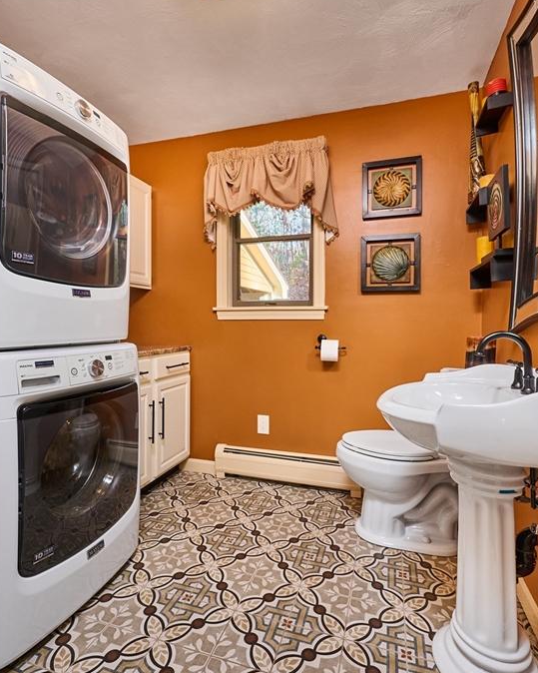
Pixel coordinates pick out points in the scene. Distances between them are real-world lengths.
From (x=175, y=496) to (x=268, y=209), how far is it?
1.94m

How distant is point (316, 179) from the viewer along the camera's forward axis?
88.7 inches

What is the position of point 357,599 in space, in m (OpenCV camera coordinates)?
(0.33, 0.98, 1.32)

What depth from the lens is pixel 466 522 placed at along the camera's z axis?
41.0 inches

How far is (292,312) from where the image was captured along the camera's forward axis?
7.85ft

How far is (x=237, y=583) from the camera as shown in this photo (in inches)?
55.5

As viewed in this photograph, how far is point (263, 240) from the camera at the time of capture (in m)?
2.53

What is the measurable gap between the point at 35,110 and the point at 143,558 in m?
1.71

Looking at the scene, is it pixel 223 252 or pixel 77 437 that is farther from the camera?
pixel 223 252

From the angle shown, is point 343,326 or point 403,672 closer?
point 403,672

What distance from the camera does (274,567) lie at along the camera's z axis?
4.95ft

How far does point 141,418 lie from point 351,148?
2028mm

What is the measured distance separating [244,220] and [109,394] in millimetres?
1639

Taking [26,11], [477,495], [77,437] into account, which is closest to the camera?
[477,495]

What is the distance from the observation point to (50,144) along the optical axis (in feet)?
4.03

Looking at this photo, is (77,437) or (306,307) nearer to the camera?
(77,437)

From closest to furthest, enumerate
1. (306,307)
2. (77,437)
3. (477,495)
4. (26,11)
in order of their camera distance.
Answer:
(477,495), (77,437), (26,11), (306,307)

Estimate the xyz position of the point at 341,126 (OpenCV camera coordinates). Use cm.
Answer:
(45, -129, 231)

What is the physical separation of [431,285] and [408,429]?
4.59 ft

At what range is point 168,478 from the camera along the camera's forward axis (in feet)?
8.05

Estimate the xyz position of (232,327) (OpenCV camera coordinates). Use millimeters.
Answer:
(-250, -60, 2537)

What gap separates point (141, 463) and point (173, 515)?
0.33 m

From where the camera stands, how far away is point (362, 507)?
1.84m
